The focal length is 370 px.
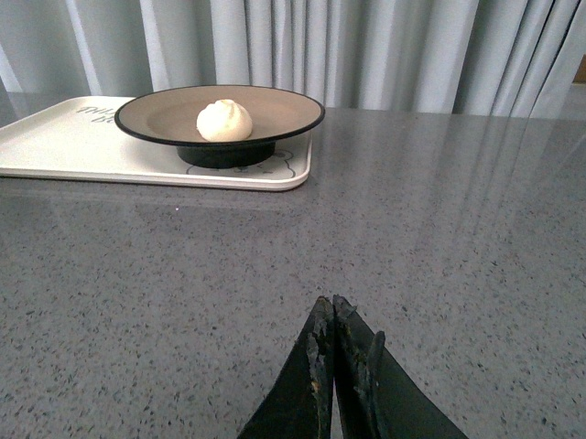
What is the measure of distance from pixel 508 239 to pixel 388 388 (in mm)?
277

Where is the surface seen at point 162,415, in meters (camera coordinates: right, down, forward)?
(-0.059, 0.086, 0.162)

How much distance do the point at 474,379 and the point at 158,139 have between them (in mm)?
301

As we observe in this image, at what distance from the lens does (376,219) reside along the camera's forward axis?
31.3cm

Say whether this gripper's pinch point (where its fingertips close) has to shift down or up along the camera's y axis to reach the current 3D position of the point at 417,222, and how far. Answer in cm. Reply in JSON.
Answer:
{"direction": "up", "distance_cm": 2.4}

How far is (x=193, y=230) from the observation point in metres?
0.290

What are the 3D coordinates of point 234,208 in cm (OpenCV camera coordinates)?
(-5.2, -1.3, 32.1)

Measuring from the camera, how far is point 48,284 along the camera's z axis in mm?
233

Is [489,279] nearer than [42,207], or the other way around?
[489,279]

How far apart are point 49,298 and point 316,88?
0.507 m

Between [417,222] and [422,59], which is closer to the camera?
[417,222]

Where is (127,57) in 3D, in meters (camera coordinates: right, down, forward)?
(-0.283, -0.285, 0.616)

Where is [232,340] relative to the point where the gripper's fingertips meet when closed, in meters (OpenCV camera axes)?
(-0.041, 0.041, 0.099)

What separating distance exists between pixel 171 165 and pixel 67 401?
0.264 metres

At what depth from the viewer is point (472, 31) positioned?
564mm

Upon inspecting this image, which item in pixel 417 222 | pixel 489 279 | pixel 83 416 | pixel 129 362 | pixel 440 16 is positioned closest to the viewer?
pixel 83 416

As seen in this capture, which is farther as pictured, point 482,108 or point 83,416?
point 482,108

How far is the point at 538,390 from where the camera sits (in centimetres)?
17.8

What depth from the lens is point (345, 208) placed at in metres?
0.328

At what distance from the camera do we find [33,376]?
177 mm

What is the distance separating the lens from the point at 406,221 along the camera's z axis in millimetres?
313

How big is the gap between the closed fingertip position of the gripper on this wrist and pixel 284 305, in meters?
0.127

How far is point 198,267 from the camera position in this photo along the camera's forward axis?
0.825 feet

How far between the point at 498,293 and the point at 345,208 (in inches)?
5.53

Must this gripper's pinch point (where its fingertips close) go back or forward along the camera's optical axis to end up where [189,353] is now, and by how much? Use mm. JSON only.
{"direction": "forward", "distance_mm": 90}

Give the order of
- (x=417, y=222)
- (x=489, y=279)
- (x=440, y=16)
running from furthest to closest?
(x=440, y=16) → (x=417, y=222) → (x=489, y=279)

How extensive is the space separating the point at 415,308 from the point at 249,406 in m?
0.116
